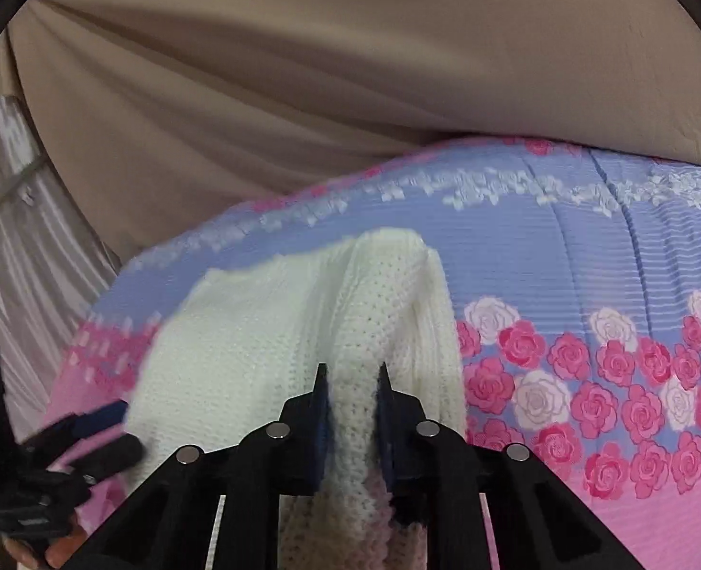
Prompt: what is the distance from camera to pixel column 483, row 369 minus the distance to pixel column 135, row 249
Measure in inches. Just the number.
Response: -16.5

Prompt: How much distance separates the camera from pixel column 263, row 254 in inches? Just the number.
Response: 11.8

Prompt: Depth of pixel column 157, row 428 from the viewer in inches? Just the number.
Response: 5.6

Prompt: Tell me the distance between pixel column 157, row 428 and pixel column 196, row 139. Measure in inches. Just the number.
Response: 16.8

